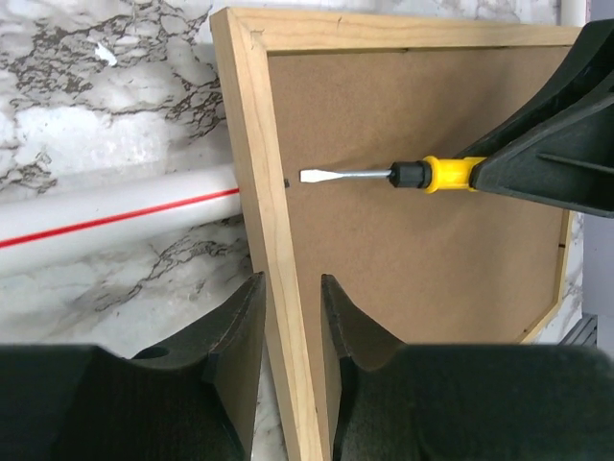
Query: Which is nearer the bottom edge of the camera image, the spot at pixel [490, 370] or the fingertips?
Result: the spot at pixel [490, 370]
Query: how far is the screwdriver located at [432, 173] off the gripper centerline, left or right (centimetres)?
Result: 6.9 centimetres right
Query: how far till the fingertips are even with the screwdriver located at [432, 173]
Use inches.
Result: 2.6 inches
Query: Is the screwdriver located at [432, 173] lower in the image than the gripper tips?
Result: no
